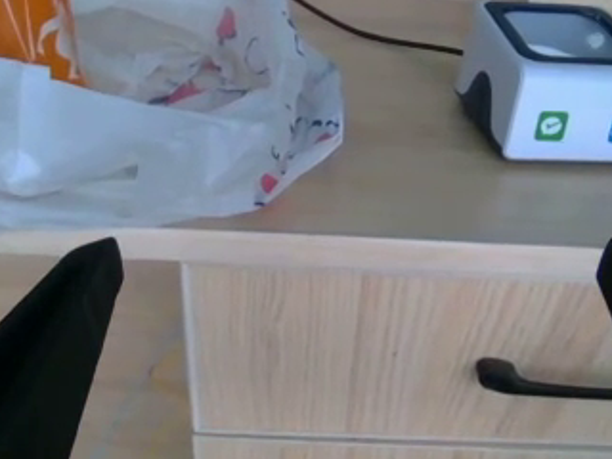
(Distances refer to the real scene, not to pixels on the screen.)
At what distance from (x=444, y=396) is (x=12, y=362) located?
0.298 metres

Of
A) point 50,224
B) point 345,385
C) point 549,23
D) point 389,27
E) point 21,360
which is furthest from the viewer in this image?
point 389,27

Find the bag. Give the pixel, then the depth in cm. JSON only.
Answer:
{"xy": [90, 121], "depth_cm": 24.4}

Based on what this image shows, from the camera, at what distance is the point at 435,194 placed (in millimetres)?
329

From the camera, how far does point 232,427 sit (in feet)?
1.228

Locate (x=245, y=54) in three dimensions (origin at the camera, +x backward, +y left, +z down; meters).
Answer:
(-0.458, 0.044, -0.124)

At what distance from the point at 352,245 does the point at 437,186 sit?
7.3cm

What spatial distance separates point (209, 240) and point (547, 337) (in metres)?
0.183

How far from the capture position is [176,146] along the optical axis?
0.819 feet

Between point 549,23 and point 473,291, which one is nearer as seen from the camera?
point 473,291

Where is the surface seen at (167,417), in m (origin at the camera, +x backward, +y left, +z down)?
(-1.039, 0.237, 0.322)

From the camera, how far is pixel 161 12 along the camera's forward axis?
516mm

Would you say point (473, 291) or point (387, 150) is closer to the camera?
point (473, 291)

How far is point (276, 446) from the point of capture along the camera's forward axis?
0.382 metres

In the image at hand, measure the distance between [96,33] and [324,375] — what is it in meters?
0.329

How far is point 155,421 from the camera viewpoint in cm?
104.3

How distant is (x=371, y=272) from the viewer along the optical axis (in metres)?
0.301

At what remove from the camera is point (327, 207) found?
31.3cm
